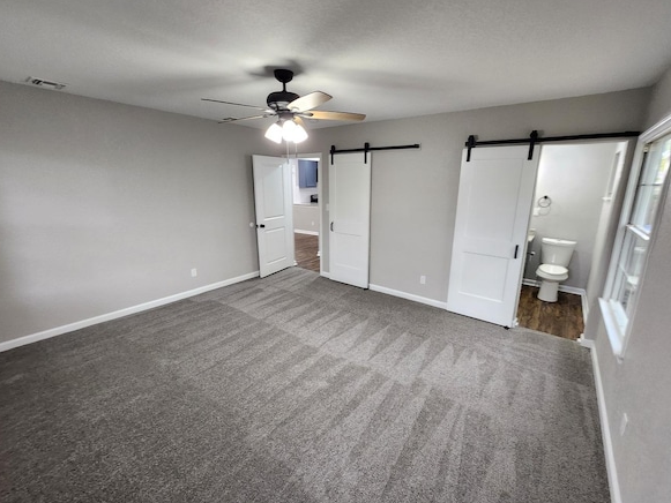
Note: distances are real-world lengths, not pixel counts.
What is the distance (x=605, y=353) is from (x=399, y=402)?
1710mm

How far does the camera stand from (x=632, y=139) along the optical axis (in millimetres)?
2422

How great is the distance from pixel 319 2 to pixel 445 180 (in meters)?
2.56

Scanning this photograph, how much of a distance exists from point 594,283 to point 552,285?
107 cm

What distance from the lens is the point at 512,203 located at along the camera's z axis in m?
3.04

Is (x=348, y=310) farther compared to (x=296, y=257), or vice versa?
(x=296, y=257)

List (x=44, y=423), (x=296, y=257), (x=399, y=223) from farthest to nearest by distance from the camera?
(x=296, y=257)
(x=399, y=223)
(x=44, y=423)

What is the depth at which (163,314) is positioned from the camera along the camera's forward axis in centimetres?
368

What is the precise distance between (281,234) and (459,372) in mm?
3776

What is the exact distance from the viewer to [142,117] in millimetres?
3517

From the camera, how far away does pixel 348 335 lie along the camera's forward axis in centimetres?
313

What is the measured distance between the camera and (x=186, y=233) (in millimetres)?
4102

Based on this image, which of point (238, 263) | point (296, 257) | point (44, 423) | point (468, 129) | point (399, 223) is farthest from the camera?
point (296, 257)

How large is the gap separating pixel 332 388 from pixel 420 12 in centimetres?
249

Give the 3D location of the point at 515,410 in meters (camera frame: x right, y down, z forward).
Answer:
(1.34, 1.18, 2.04)

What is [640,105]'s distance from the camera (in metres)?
2.39

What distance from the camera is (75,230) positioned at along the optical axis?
126 inches

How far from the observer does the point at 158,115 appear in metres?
3.64

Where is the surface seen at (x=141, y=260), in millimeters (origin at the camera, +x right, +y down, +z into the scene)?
(-2398, 117, 3724)

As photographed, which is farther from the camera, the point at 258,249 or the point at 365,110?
the point at 258,249

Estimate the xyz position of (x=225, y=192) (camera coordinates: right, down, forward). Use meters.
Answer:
(-1.62, -0.88, 4.46)

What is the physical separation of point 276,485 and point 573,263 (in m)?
4.83

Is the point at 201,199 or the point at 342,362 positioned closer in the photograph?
the point at 342,362
